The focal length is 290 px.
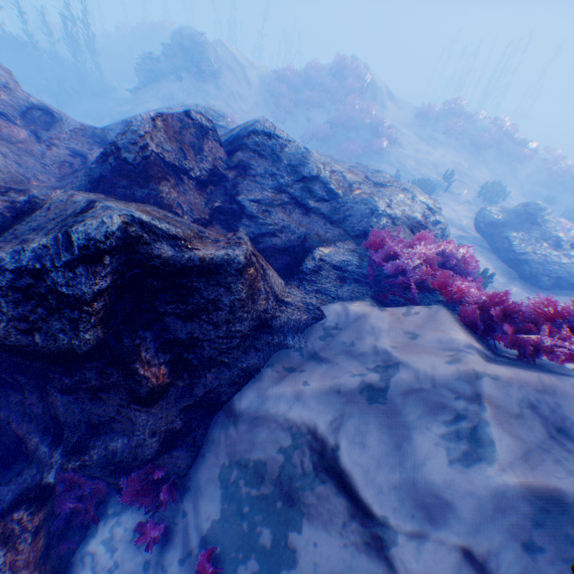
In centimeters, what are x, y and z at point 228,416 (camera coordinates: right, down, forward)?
(-79, 175, 388)

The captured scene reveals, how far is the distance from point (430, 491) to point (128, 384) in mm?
3141

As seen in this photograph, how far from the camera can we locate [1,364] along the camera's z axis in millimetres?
3240

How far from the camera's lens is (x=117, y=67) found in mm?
27000

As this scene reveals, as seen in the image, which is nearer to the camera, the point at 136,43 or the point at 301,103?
the point at 301,103

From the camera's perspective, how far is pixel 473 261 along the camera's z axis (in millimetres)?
5363

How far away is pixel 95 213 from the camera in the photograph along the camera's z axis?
2717mm

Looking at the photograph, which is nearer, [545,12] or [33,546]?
[33,546]

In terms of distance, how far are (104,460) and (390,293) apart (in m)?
4.22

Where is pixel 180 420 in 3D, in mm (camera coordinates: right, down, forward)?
(-1367, 1713, 3691)

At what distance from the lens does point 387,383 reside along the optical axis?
303cm

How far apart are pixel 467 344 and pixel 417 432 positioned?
1.06m

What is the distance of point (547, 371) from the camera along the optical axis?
9.24 feet

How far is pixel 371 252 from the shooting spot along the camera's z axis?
15.4ft

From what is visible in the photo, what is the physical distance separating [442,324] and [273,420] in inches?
92.9

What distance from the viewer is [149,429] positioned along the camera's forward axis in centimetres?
348

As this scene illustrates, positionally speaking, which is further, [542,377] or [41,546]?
[41,546]

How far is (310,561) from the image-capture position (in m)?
2.80

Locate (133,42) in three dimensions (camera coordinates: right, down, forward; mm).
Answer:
(-14428, -22926, 26922)

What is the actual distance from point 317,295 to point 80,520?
4.37 m

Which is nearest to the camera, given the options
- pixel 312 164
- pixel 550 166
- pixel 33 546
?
pixel 33 546

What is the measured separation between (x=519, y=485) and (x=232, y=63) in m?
23.6

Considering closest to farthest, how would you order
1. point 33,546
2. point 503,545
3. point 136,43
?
point 503,545
point 33,546
point 136,43
